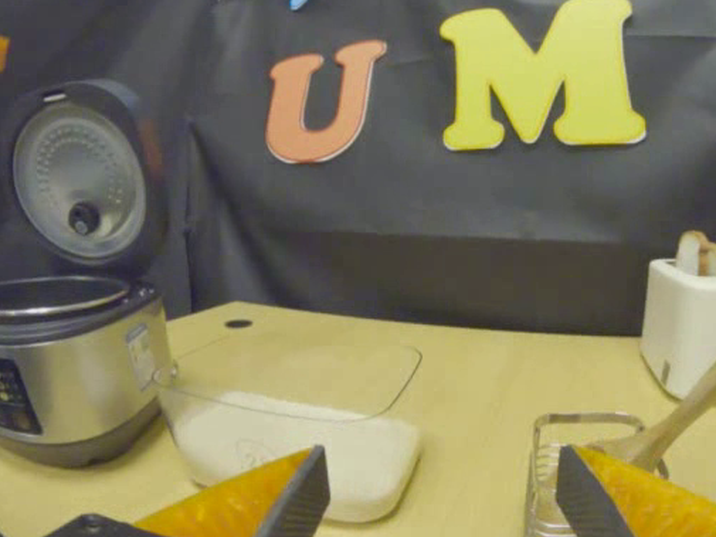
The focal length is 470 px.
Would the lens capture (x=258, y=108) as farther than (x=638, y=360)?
Yes

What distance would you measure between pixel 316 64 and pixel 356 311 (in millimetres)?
668

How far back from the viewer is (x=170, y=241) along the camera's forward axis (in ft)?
4.137

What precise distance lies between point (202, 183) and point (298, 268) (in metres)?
0.447

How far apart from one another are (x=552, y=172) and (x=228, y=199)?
2.676ft

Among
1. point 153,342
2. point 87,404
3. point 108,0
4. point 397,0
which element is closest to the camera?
point 87,404

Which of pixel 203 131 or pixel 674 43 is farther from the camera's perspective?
pixel 203 131

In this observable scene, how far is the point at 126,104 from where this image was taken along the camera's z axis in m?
0.409

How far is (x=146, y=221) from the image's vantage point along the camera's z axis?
460 mm

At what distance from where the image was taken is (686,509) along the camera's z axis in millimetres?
79

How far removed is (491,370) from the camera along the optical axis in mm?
613

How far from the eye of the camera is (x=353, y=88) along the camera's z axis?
96.2 centimetres

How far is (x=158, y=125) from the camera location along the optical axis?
4.007 feet

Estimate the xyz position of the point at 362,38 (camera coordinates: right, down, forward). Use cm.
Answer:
(-1.1, -59.7, 95.9)

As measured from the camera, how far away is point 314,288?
3.444 feet

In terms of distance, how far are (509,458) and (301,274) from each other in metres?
0.759

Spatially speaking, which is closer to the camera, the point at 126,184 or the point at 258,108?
the point at 126,184

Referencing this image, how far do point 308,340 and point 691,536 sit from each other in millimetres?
771

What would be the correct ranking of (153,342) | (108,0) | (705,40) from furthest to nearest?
(108,0)
(705,40)
(153,342)

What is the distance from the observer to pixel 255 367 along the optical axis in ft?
2.219

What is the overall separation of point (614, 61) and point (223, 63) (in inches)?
41.94

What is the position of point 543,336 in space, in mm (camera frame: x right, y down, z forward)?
(317, 131, 751)

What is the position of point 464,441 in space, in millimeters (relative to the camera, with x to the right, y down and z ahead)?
(100, 192, 422)
